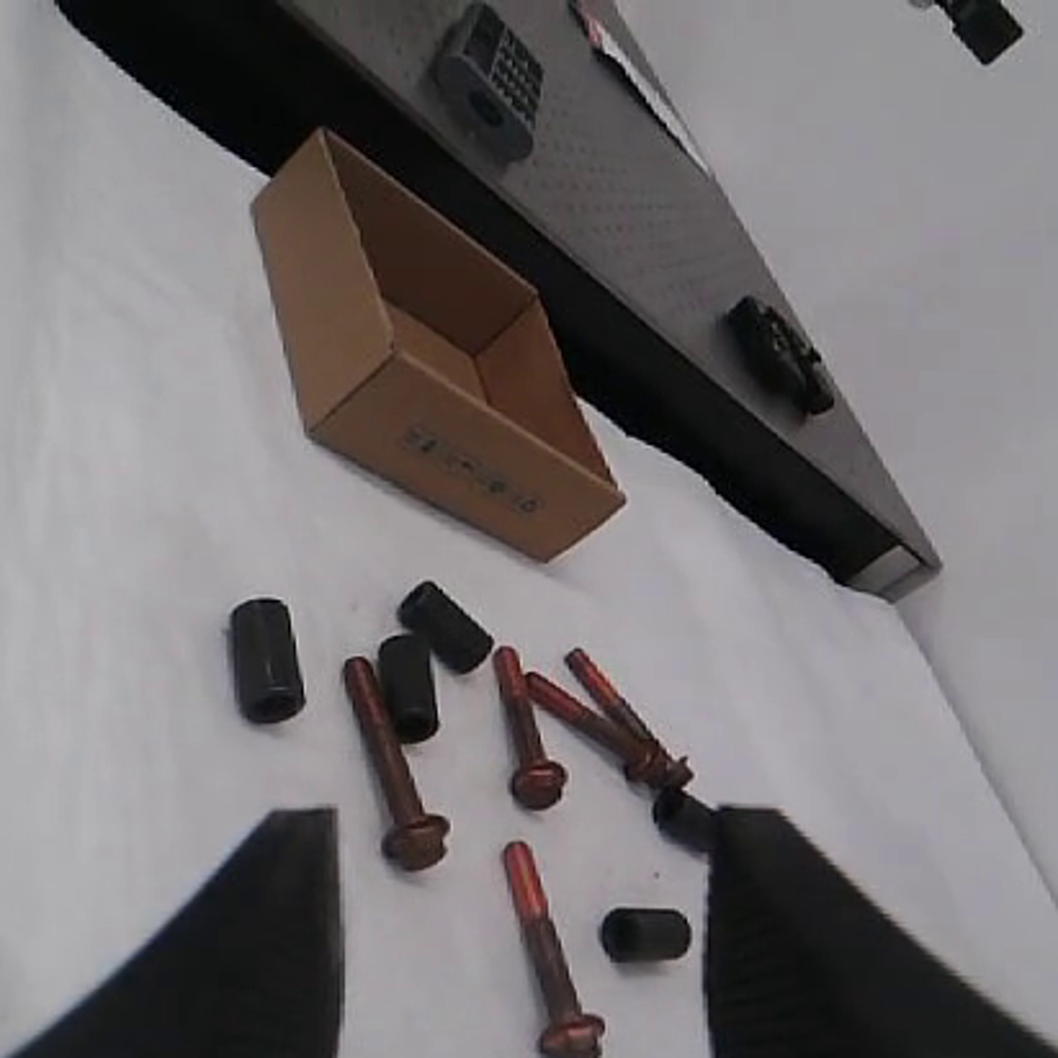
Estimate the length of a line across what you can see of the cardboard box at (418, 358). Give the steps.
Physical size ≈ 19.1 cm
Opposite edges: (257, 234), (614, 510)
Size in the image = √((614 - 257)² + (510 - 234)²) = 451 px
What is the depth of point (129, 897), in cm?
28.3
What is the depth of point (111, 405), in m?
0.391
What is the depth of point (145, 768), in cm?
31.0
